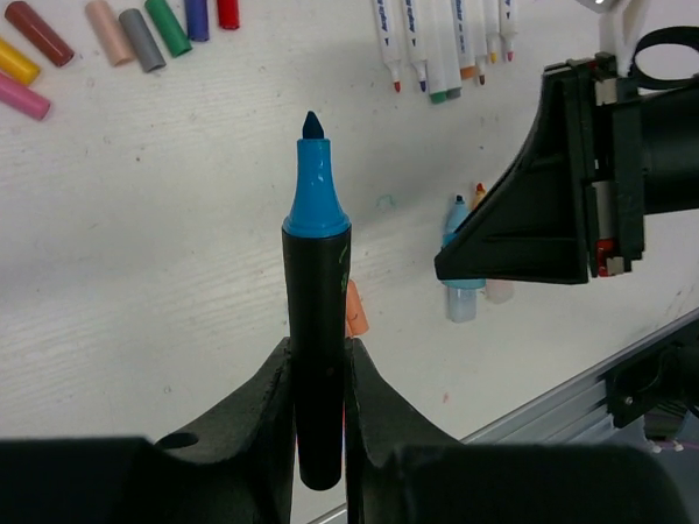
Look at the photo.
farther item, pixel (x=132, y=227) vs pixel (x=530, y=409):
pixel (x=530, y=409)
pixel (x=265, y=468)/pixel (x=484, y=82) closer to camera:
pixel (x=265, y=468)
camera range to pixel (x=163, y=136) (m):
0.269
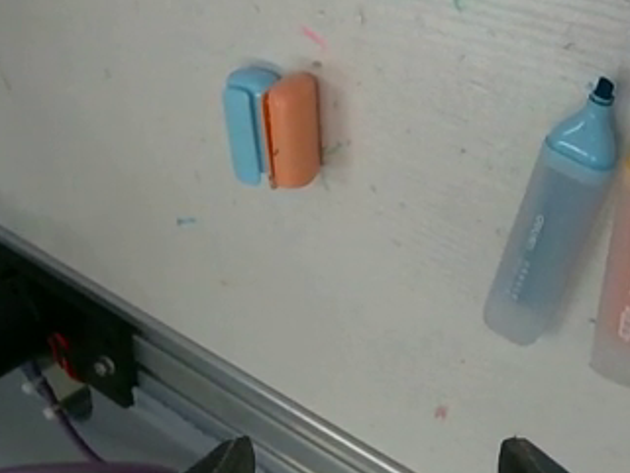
farther item, pixel (x=299, y=83) vs pixel (x=303, y=254):
pixel (x=303, y=254)
pixel (x=150, y=89)/pixel (x=71, y=128) closer to camera:
pixel (x=150, y=89)
camera range to pixel (x=271, y=362) (m):
0.408
